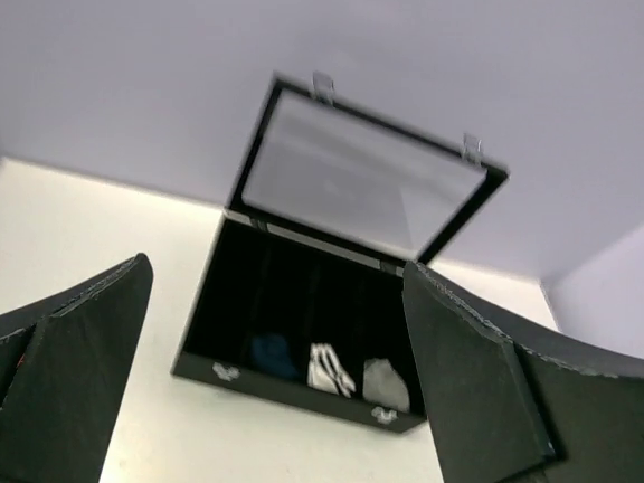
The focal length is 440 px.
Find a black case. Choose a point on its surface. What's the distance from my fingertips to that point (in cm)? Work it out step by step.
Where the fingertips would meet: pixel (276, 269), depth ~ 14.9 cm
Black case: pixel (346, 195), depth ~ 67.9 cm
Ahead = object depth - fingertip depth = 67.9 - 14.9 = 53.0 cm
Right of the fingertips ~ 8.7 cm
Down from the fingertips ~ -5.2 cm
Total distance = sqrt(ahead**2 + right**2 + down**2) = sqrt(53.0**2 + 8.7**2 + (-5.2)**2) = 54.0 cm
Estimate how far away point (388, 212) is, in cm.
69.5
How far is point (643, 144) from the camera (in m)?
0.695
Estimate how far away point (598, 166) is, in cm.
72.9
